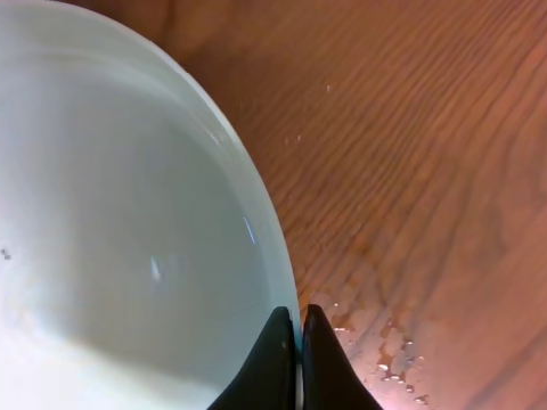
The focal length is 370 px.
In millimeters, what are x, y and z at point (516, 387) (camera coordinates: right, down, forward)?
(122, 91, 177)

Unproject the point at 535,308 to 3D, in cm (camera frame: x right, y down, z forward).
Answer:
(13.5, 5.3, 18.2)

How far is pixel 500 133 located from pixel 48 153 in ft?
0.676

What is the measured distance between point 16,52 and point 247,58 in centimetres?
9.3

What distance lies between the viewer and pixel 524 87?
192 mm

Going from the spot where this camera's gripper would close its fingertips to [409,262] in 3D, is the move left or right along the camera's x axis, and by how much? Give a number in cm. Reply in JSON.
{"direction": "right", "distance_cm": 6.2}

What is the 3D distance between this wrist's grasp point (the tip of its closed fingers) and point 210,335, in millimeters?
35

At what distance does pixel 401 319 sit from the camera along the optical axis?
17.4 cm

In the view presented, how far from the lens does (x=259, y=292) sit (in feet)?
0.359

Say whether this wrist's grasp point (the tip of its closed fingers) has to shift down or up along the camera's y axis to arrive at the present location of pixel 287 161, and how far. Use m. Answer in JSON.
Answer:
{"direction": "up", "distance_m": 0.055}

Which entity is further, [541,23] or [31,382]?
[541,23]

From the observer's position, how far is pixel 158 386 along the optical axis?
130 mm

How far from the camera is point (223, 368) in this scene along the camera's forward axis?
118mm

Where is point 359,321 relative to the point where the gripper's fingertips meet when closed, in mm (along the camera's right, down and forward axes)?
(36, 20, 77)

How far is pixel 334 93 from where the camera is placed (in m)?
0.181

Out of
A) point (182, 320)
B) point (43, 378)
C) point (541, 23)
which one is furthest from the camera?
point (541, 23)

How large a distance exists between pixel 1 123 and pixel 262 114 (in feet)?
0.328

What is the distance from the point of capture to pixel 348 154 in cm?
17.8

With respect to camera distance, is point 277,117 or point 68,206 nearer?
point 68,206

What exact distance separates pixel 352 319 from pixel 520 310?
3.52 inches

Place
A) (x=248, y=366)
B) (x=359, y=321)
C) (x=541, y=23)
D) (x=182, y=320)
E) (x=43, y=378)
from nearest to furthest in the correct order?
(x=248, y=366), (x=182, y=320), (x=43, y=378), (x=359, y=321), (x=541, y=23)

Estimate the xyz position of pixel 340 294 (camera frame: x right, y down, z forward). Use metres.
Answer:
(0.031, 0.042, 0.172)

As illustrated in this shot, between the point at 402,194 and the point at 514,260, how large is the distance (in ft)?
0.227

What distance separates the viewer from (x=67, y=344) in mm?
141

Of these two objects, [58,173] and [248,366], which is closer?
[248,366]

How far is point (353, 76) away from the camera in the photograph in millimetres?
183

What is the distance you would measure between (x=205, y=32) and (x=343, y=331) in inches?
6.12
